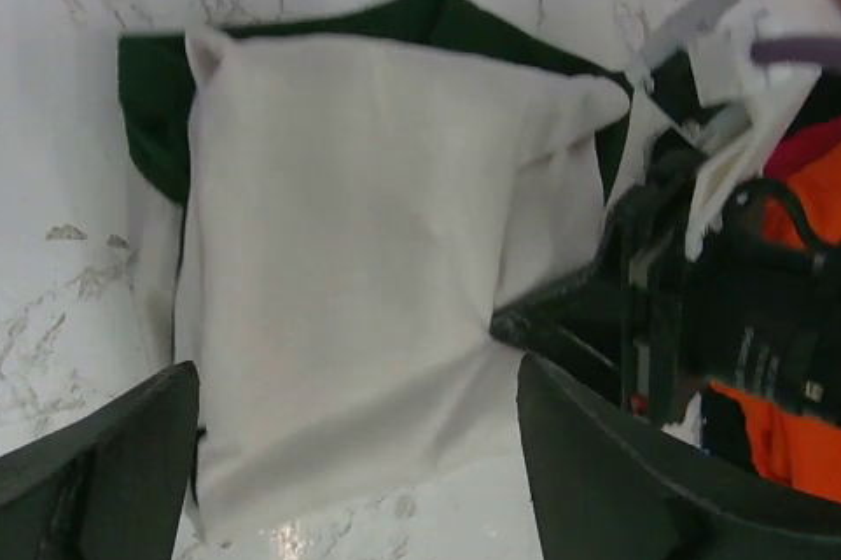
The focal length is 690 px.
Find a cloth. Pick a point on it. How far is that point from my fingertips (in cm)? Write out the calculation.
Where the fingertips would meet: at (355, 378), depth ≈ 14.9 cm
Cloth: at (359, 163), depth ≈ 28.6 cm
Ahead = object depth - fingertip depth = 28.6 - 14.9 = 13.7 cm
Right of the fingertips ≈ 0.0 cm
Down from the fingertips ≈ -7.2 cm
Total distance = sqrt(ahead^2 + right^2 + down^2) = sqrt(13.7^2 + 0.0^2 + (-7.2)^2) = 15.5 cm
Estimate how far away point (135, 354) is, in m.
0.30
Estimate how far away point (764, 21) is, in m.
0.20
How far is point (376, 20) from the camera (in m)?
0.33
